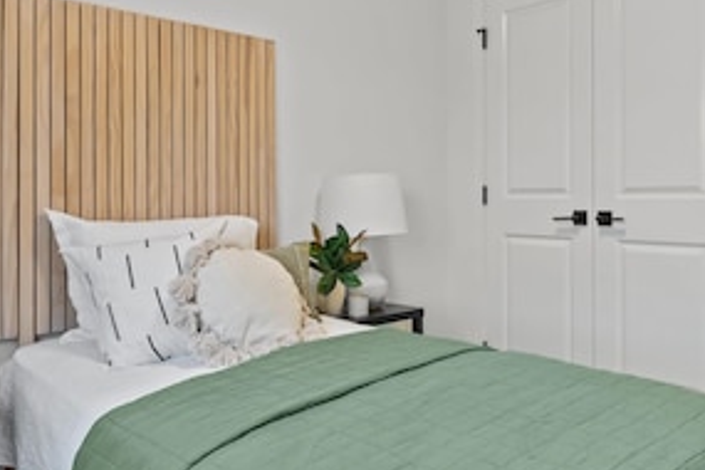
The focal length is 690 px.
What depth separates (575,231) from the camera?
3.15 meters

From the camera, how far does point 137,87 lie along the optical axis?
2.53 meters

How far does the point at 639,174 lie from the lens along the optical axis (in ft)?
9.44

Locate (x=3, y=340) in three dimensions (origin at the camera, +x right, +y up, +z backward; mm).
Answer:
(-1083, -324, -2328)

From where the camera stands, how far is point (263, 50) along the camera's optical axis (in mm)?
2876

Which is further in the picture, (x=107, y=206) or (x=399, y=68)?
(x=399, y=68)

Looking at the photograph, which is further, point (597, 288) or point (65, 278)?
point (597, 288)

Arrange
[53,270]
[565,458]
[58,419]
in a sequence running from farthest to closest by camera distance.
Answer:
[53,270]
[58,419]
[565,458]

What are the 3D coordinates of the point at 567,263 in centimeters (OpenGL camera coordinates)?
(104, -13, -320)

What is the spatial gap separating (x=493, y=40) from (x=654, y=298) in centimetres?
153

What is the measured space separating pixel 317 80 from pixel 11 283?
1.49 metres

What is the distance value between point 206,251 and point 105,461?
0.82m

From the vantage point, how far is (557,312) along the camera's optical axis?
10.7ft

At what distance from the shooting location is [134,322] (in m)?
2.06

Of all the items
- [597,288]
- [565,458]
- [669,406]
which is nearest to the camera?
[565,458]

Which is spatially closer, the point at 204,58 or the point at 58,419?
the point at 58,419

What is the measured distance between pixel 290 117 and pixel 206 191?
1.78ft

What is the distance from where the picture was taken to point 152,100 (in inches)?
101

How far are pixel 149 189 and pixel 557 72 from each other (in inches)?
75.6

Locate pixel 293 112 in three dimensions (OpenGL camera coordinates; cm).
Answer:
(-24, 54, -303)

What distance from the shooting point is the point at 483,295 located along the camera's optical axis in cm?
359

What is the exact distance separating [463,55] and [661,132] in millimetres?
1215

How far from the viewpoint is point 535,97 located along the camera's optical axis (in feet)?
10.8
